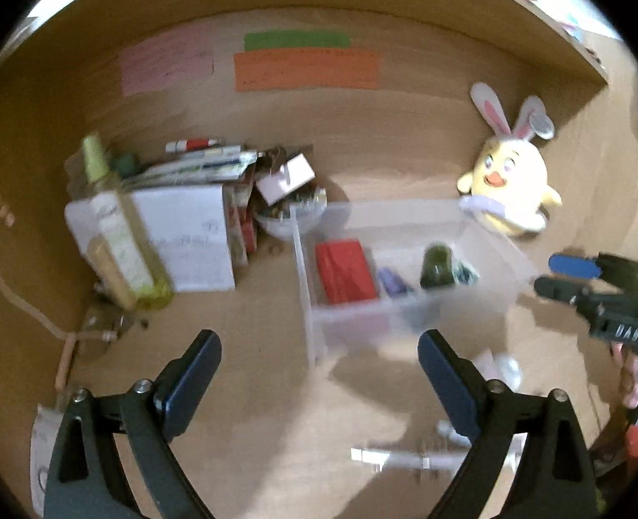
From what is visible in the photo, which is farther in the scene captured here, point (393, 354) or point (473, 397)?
point (393, 354)

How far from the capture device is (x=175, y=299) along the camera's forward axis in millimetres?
291

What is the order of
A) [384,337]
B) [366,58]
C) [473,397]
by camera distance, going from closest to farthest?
[473,397] → [384,337] → [366,58]

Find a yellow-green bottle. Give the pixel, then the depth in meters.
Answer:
(115, 238), 0.204 meters

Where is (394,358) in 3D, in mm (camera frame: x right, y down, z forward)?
(74, 96, 231)

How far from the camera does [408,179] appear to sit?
1.423 feet

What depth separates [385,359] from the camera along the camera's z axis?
23.1 centimetres

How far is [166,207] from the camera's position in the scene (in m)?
0.230

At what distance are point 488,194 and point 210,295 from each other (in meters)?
0.448

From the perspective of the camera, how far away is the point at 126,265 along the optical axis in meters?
0.226

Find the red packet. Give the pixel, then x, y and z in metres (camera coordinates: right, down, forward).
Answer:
(345, 271), at (0.030, 0.014, 0.291)

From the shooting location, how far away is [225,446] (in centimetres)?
16.2

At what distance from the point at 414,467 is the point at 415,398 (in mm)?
66

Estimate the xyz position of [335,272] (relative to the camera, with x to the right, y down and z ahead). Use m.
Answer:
(0.018, 0.014, 0.291)

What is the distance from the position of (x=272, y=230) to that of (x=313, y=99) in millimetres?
202

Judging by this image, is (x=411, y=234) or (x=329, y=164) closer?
(x=411, y=234)

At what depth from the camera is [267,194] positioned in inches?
12.73

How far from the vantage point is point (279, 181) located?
1.049ft

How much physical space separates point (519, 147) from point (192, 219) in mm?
489
